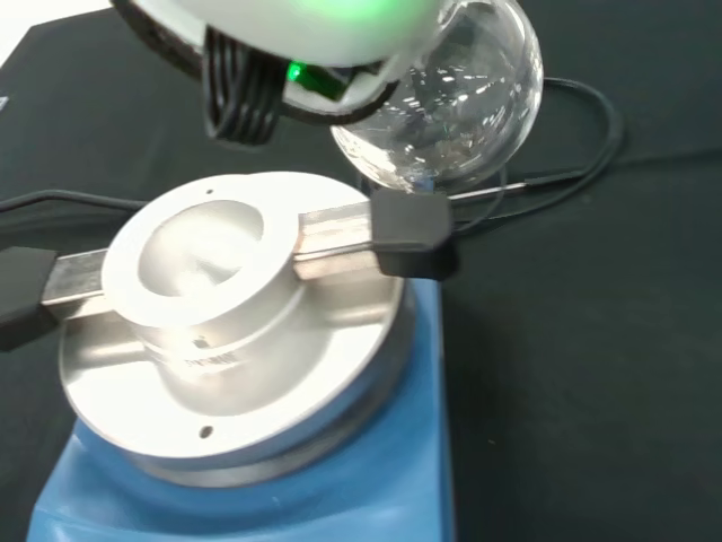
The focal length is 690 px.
(1) So how far away from us is the black clamp knob @ column 408, row 230 in this picture? (in inches) No need to be exact.
Solution: 10 inches.
(2) So how far is point column 481, row 242 from point column 686, row 99? (in inches) No need to be exact.
Solution: 7 inches.
(3) What is the distance between the camera and point column 351, row 173? (in inches) No need to be exact.
Solution: 18 inches.
